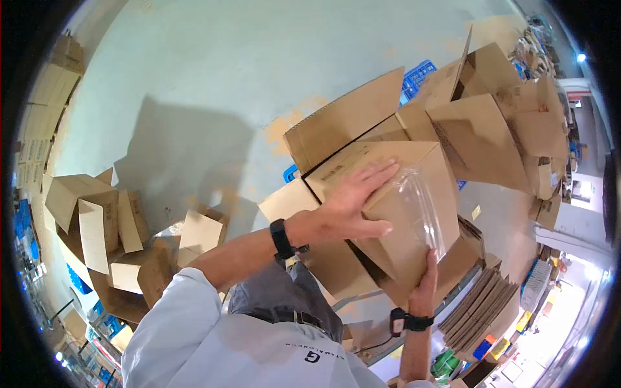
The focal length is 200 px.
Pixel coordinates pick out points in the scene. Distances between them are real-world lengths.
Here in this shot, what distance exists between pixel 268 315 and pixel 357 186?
310 mm

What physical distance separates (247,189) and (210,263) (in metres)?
1.065

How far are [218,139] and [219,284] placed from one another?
1028 mm

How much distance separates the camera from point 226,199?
49.11 inches

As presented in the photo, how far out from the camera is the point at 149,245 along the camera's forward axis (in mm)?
1038

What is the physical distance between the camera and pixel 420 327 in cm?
32.8

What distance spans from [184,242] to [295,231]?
1.077 m

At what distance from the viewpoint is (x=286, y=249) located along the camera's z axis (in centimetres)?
30.1

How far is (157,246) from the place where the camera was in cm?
106.3

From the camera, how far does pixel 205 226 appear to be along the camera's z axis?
100.9 cm

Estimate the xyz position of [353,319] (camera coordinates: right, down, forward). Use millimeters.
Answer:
(347, 1141, 1595)

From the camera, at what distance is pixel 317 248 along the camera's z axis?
661 millimetres

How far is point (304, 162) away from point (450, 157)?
2.455ft

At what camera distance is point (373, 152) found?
1.399 ft

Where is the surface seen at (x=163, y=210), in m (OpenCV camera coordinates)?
(-1.054, 0.086, 1.077)

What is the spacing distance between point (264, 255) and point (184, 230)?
3.325 feet

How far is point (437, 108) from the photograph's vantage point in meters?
0.645

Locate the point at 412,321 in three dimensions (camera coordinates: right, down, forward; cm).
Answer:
(21.3, 27.3, 33.9)
